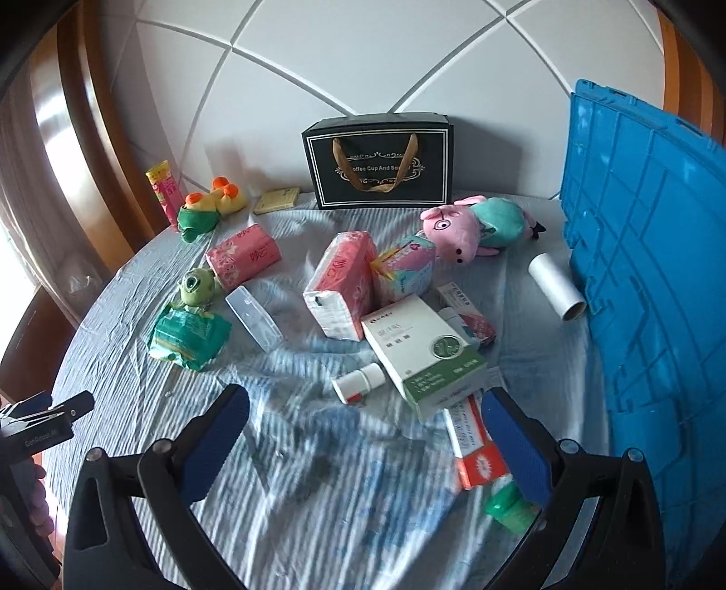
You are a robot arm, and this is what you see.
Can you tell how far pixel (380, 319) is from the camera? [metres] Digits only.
0.304
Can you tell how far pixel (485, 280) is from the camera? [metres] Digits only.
0.365
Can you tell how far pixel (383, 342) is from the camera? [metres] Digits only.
0.276
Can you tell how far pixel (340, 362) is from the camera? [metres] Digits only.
0.309
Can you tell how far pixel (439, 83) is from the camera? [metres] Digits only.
0.410
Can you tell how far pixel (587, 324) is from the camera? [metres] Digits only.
0.293
